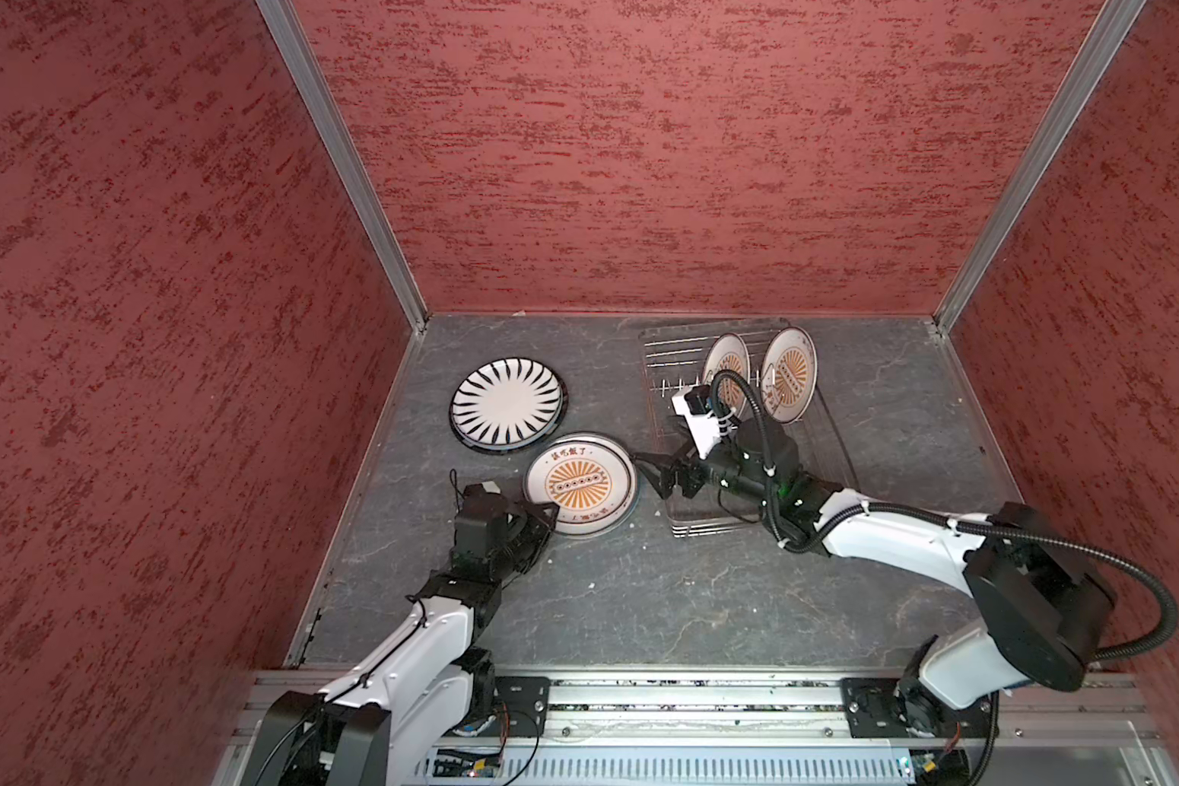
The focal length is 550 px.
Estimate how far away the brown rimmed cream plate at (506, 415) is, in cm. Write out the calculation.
Actual size: about 22.3 cm
Edges: (446, 415), (565, 415)
Apparent size = 565 - 446 = 119 px
Depth = focal length * actual size / apparent size = 550 * 22.3 / 119 = 103.1 cm
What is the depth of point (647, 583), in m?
0.87
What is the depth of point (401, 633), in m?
0.55
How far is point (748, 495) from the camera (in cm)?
70.2
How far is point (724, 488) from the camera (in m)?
0.72
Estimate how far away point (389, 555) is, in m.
0.90
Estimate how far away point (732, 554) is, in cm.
90.1
